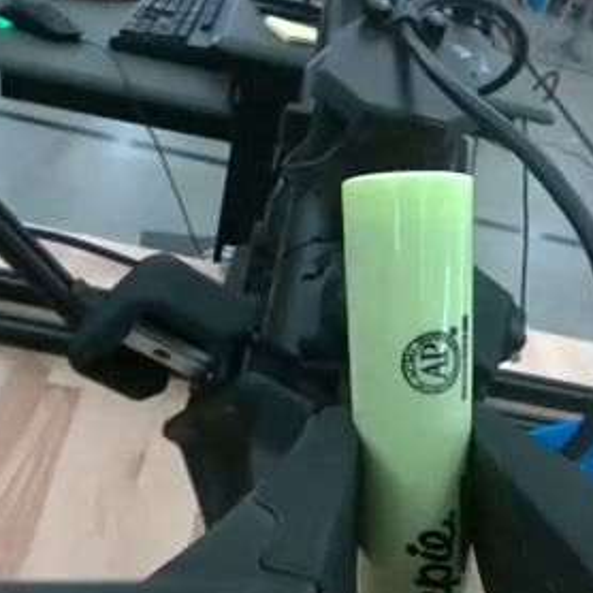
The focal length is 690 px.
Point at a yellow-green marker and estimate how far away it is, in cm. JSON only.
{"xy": [408, 310], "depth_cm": 9.0}
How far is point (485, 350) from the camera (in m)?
0.247
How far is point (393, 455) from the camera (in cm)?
9.3
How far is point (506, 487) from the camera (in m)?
0.081
